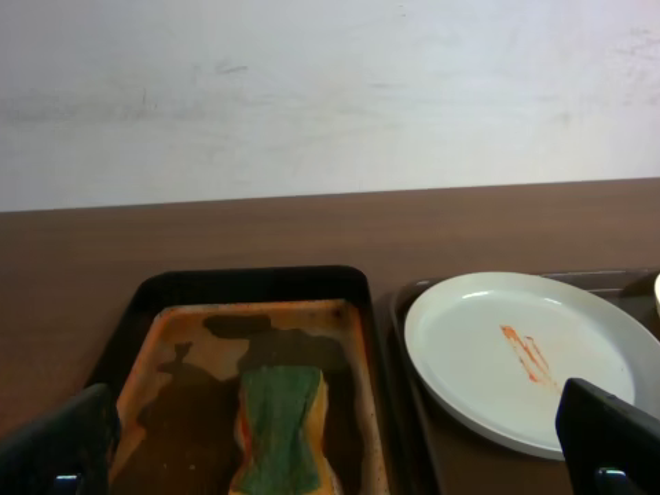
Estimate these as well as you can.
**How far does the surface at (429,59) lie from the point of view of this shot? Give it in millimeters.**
~564 mm.

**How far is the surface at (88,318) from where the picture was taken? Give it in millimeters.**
~398 mm.

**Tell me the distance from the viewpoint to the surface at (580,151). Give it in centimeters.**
~64.9 cm.

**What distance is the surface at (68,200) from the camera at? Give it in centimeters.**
~59.8 cm.

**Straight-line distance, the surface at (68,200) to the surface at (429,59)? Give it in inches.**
~20.0 in.

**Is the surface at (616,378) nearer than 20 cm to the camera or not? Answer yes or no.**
No.

